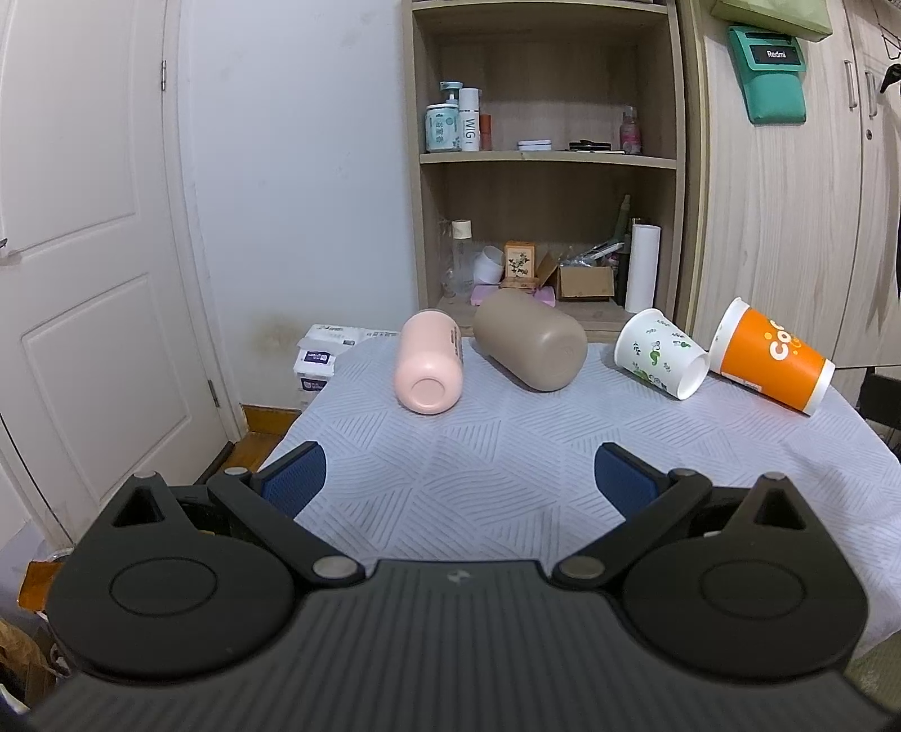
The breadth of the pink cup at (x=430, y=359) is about 2.3 inches.
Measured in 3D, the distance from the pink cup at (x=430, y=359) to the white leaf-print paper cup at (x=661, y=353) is 8.4 inches.
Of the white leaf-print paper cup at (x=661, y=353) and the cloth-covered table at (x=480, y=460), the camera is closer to the cloth-covered table.
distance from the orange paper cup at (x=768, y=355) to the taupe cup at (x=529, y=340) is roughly 9.6 inches
